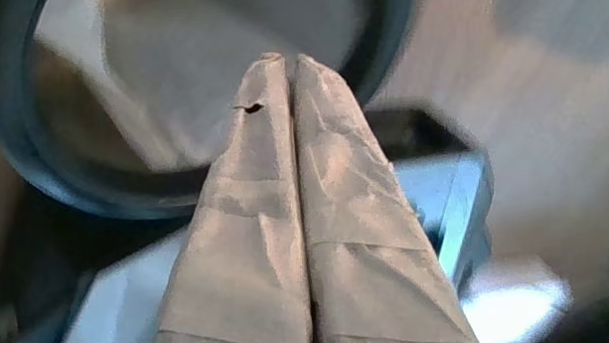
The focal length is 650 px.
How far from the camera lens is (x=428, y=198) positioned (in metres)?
0.612

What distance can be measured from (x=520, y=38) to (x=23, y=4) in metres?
0.850

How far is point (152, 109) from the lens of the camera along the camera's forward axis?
35.3 cm

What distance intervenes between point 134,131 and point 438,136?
354 millimetres

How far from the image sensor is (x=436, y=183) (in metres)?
0.610

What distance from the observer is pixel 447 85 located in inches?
37.67

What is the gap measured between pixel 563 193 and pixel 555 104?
292mm

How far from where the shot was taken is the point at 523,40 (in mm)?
974

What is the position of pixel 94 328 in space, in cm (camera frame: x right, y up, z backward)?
(-16.9, -12.5, -50.9)

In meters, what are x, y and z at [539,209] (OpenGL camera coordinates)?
(0.468, -0.073, -1.390)

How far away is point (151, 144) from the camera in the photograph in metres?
0.346

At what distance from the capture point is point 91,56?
332 mm

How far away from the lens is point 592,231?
1.572 meters

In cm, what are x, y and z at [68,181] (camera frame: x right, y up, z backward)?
(-11.6, -0.5, -30.3)

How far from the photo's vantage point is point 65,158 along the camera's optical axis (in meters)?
0.299
